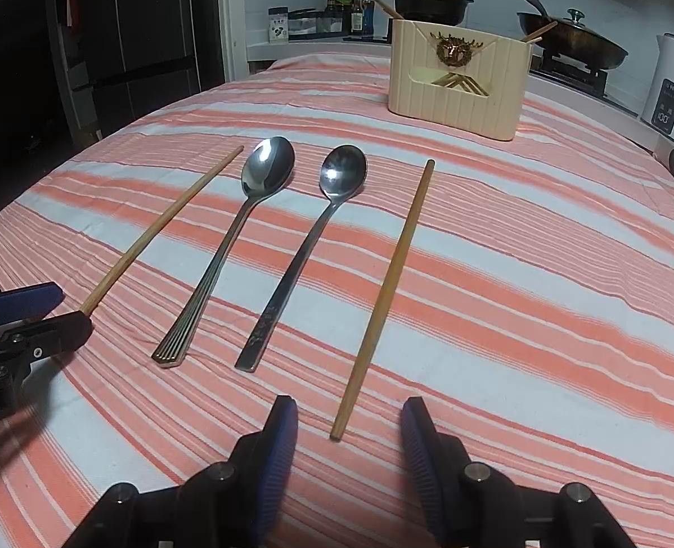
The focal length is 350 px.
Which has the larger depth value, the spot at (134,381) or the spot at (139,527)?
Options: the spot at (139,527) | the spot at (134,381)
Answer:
the spot at (134,381)
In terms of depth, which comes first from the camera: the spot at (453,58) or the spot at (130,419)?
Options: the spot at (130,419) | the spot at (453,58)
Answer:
the spot at (130,419)
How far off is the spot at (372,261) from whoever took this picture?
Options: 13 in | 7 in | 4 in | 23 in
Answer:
7 in
